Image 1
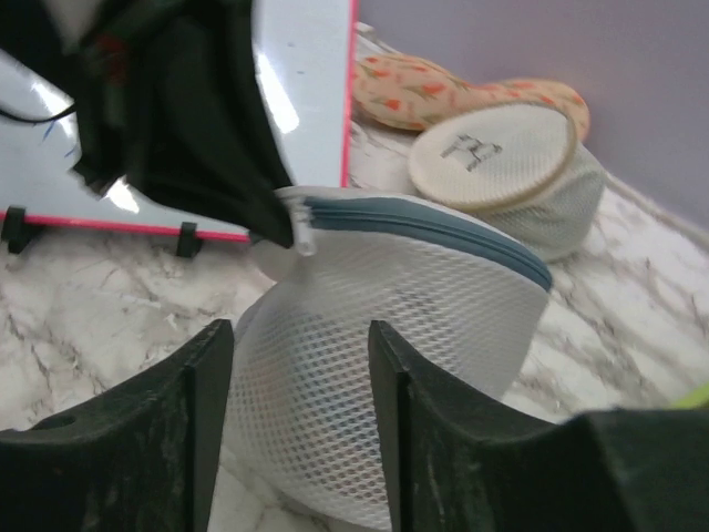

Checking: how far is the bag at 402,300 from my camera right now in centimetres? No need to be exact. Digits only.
20
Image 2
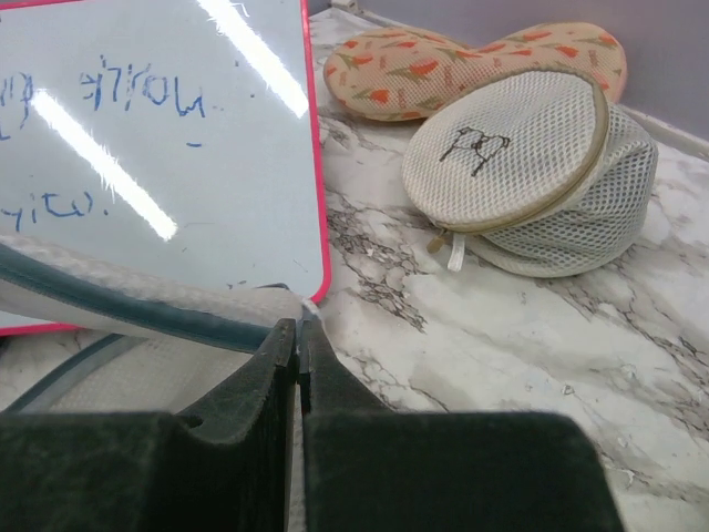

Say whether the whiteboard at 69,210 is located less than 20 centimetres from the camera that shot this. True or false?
False.
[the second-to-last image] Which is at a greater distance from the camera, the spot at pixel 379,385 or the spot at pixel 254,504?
spot at pixel 254,504
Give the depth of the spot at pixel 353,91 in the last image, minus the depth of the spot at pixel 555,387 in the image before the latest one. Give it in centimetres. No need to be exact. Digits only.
14
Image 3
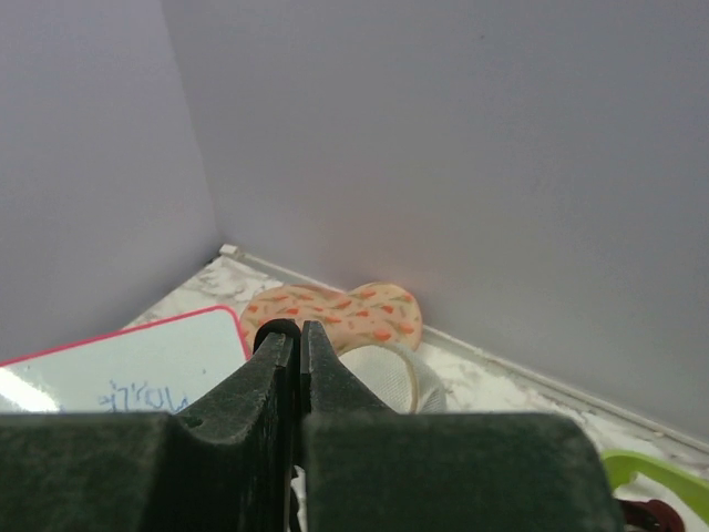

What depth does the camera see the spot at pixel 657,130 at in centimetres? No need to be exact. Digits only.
53
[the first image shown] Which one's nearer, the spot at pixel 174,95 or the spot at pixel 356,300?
spot at pixel 174,95
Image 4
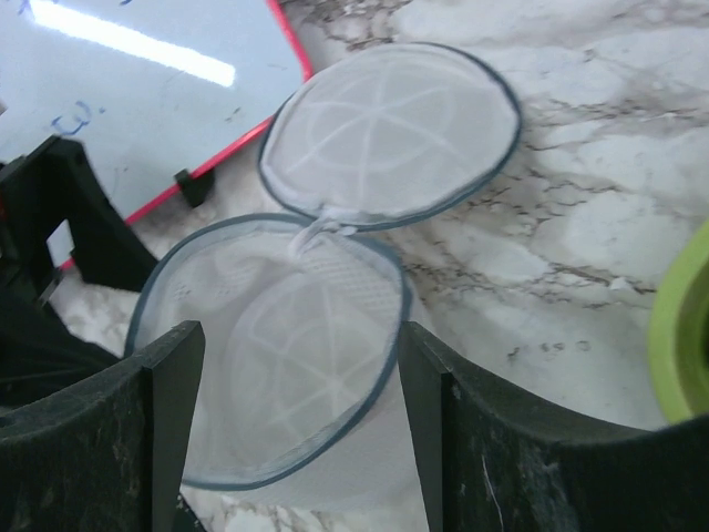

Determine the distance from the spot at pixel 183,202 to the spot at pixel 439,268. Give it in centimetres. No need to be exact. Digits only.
25
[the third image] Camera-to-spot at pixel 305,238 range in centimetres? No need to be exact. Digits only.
94
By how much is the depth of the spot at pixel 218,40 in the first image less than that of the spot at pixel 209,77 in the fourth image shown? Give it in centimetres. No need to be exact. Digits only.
19
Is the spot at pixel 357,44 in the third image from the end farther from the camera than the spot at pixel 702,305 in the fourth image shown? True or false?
True.
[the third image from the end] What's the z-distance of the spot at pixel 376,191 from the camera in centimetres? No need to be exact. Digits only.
47
